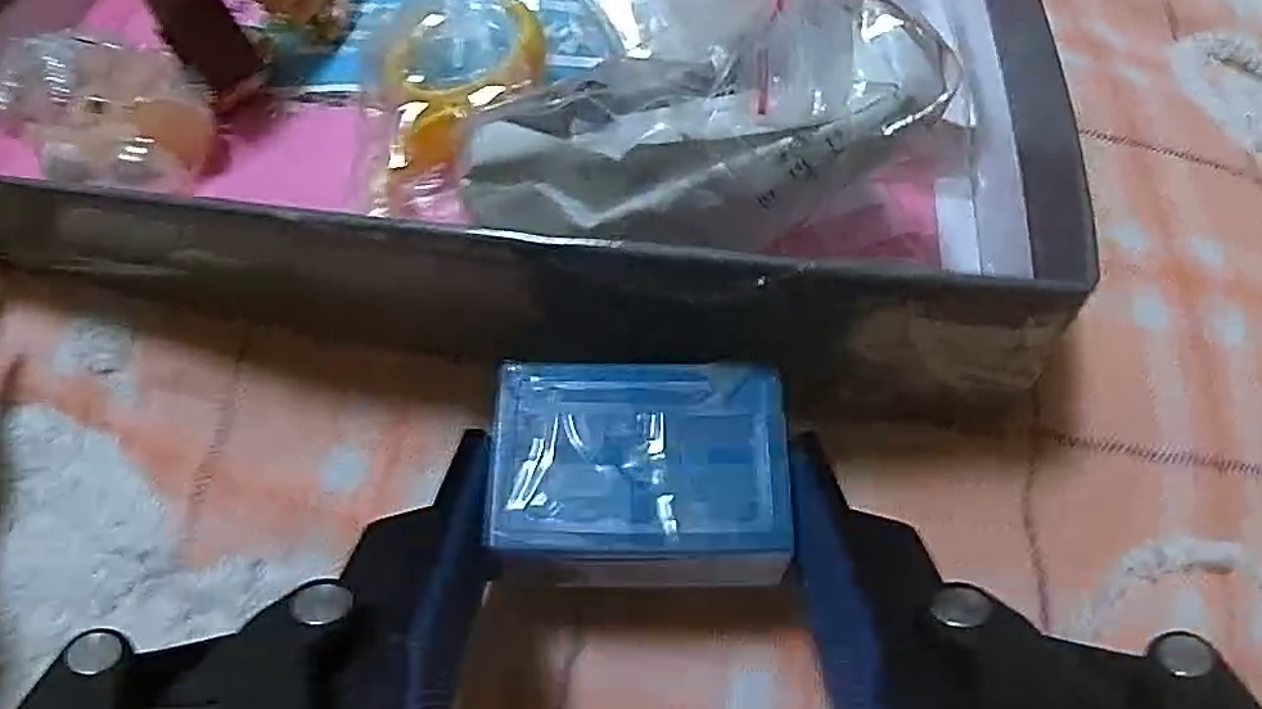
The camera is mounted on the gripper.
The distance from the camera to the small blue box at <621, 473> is 4in.
